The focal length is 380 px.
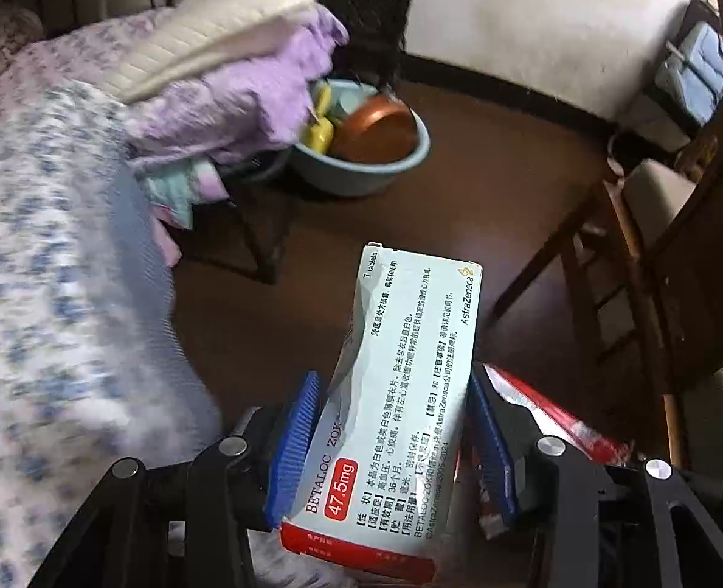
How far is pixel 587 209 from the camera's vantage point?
0.520 metres

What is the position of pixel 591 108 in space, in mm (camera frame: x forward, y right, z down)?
(1247, 978, -803)

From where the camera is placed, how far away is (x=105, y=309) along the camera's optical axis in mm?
217

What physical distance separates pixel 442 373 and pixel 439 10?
1.437 meters

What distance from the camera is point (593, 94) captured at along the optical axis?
119.1cm

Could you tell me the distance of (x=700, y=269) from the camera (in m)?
0.272

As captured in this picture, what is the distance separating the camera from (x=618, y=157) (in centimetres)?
131.2

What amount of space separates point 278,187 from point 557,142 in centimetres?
113.9

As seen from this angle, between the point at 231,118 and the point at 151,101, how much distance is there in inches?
6.06

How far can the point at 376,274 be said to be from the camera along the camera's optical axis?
5.16 inches

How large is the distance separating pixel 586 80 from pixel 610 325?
127.4cm

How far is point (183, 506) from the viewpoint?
0.066 m

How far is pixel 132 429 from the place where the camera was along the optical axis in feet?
0.519

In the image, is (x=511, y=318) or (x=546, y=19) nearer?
(x=511, y=318)

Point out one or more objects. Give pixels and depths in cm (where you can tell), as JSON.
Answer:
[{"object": "light blue basin", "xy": [368, 140], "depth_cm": 79.8}, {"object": "white pillow", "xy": [235, 31], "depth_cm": 38.8}, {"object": "red wrapper", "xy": [551, 414]}, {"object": "crumpled white medicine box", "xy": [405, 378], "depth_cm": 10.8}]

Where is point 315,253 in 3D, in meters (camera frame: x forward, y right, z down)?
(0.840, -0.105, -0.091)

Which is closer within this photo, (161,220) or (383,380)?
(383,380)

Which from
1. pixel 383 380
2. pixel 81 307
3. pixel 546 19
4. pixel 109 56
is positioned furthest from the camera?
pixel 546 19
